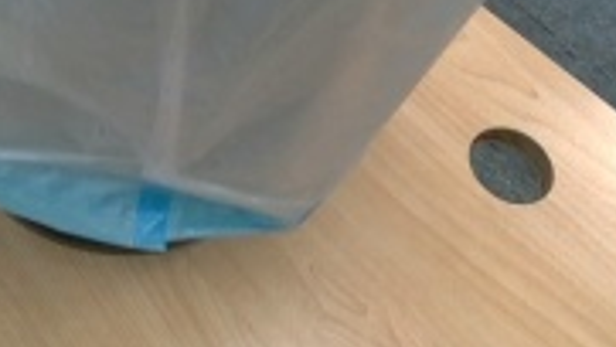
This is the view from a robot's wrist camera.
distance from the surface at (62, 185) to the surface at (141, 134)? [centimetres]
roughly 5.1 centimetres
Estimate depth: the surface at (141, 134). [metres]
roughly 0.217 metres
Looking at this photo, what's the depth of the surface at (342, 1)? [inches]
roughly 6.6 inches
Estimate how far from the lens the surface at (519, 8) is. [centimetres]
roughly 131.9 centimetres
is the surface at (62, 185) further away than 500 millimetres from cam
nope
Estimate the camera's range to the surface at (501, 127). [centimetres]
roughly 45.1 centimetres
